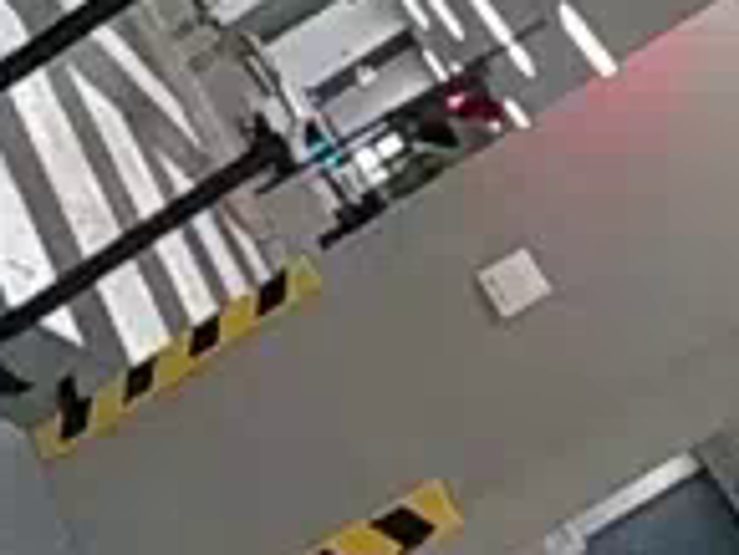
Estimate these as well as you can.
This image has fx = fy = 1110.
Taking depth into account, point column 267, row 425 and point column 588, row 231 are 84 cm apart.
Point column 670, row 287 lies at roughly 234 cm from the camera.
The camera sees point column 68, row 399 at a depth of 307 cm.
Point column 267, row 425 lies at roughly 251 cm from the camera.
The picture puts point column 303, row 404 at a depth of 251 cm.
